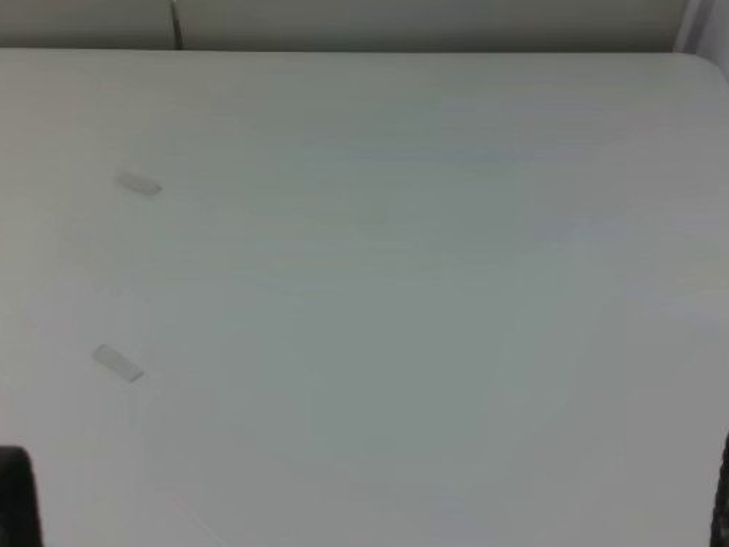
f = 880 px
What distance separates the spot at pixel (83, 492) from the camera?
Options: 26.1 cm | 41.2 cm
41.2 cm
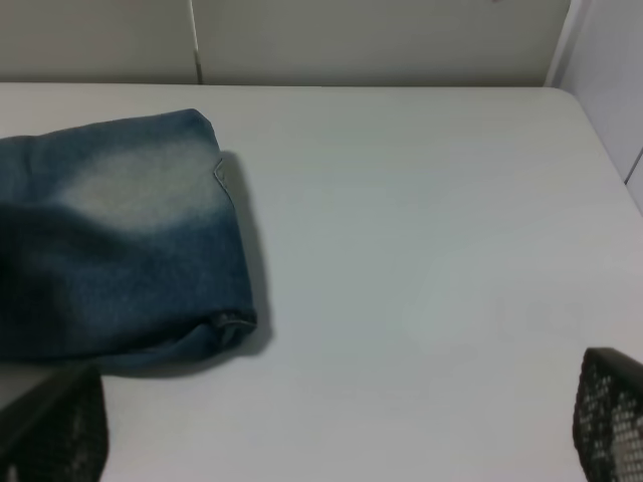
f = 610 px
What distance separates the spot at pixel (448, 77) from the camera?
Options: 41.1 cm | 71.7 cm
71.7 cm
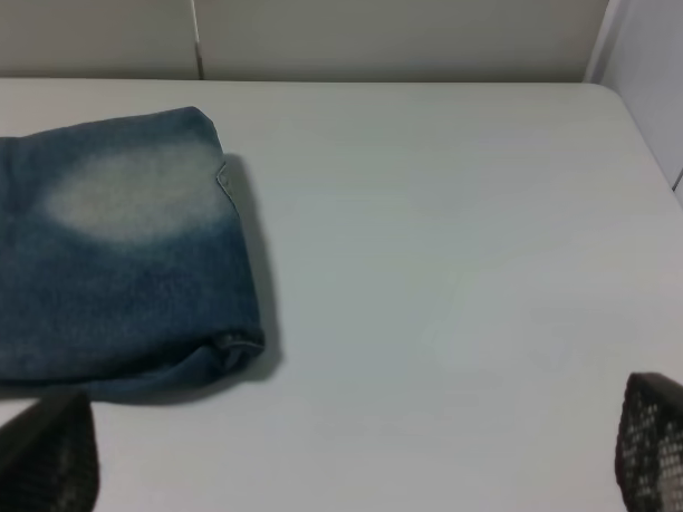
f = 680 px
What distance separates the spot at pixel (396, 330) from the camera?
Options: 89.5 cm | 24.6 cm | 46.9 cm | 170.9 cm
46.9 cm
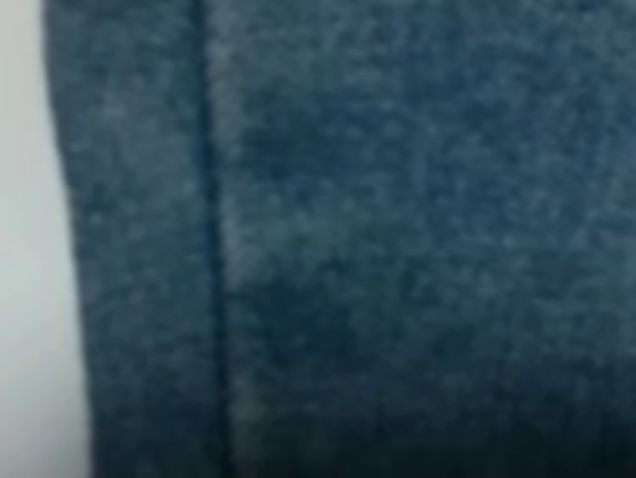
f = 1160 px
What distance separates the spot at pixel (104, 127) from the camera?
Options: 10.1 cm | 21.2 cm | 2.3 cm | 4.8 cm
10.1 cm
